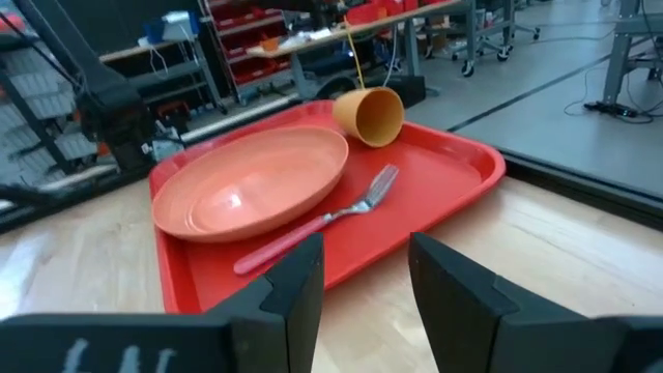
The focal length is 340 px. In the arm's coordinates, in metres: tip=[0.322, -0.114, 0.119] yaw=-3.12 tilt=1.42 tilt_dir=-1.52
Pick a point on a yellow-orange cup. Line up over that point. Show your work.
Yellow-orange cup: pixel (370, 114)
Going straight down, the gripper lands: below the picture
Offset right in the picture ~ 0.028 m
Offset up in the picture ~ 0.411 m
Picture right, in the arm's axes = (cos(yaw), sin(yaw)) = (cos(-3.12), sin(-3.12)) = (-1.000, -0.022)
Picture up, in the arm's axes = (-sin(yaw), cos(yaw)) = (0.022, -1.000)
Move = offset right * picture right + offset up * picture up = 0.028 * (-1.000, -0.022) + 0.411 * (0.022, -1.000) = (-0.019, -0.412) m
Goal = tip + move = (0.322, -0.114) + (-0.019, -0.412) = (0.303, -0.526) m
Length of the move = sqrt((-0.019)**2 + (-0.412)**2) = 0.412 m
Lined up before moving (within 0.02 m)? 0.412 >= 0.02, so no
